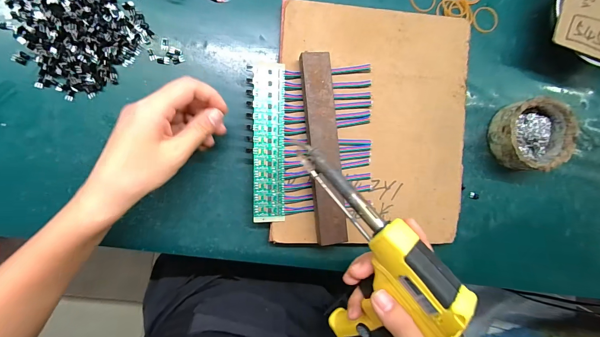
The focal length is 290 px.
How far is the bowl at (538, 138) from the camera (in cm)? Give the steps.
Edge pixels: (487, 133), (578, 133)
Real size ~ 10.8 cm
Size in pixels = 578 - 487 = 91 px
Depth = focal length * real size / size in pixels = 290 * 10.8 / 91 = 34.4 cm
